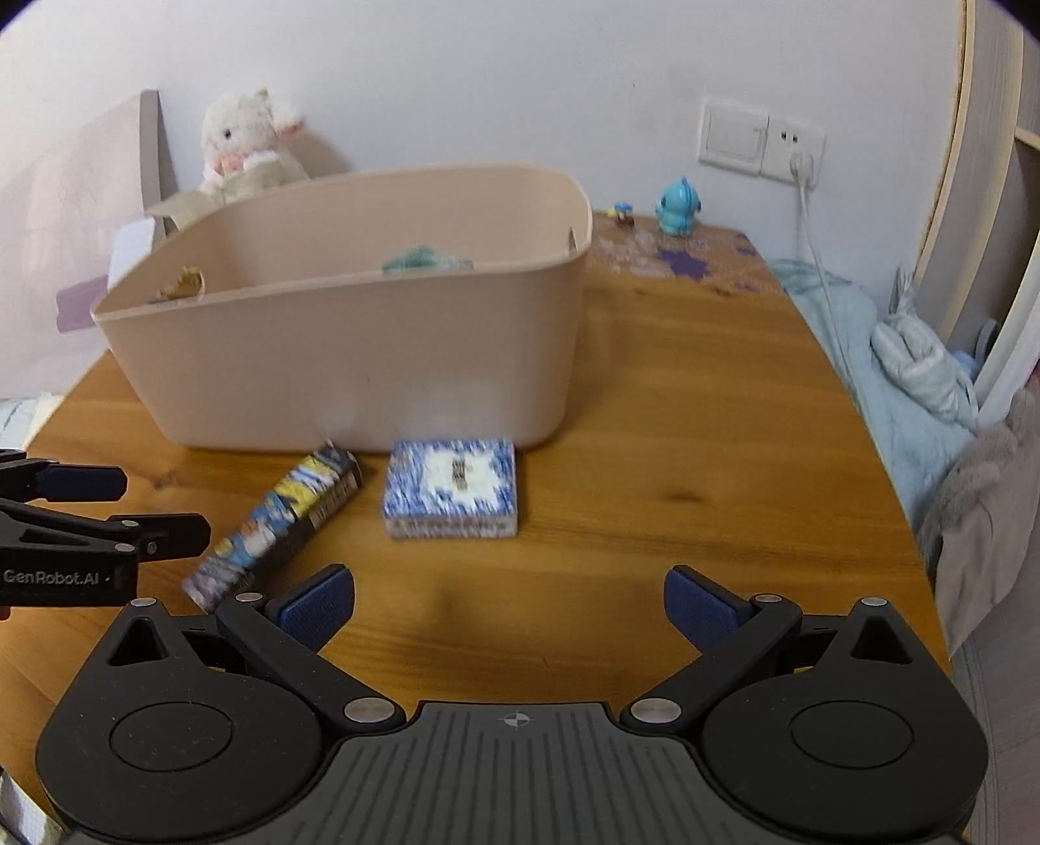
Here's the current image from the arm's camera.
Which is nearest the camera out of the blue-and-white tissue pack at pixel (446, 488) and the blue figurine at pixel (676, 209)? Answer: Of the blue-and-white tissue pack at pixel (446, 488) and the blue figurine at pixel (676, 209), the shallower in depth is the blue-and-white tissue pack.
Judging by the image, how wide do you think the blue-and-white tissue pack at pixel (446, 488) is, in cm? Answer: The physical width of the blue-and-white tissue pack at pixel (446, 488) comes out to 6.3 centimeters.
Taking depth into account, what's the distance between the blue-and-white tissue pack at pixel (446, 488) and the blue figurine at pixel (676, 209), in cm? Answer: Going straight from the blue-and-white tissue pack at pixel (446, 488) to the blue figurine at pixel (676, 209) covers 45.9 centimeters.
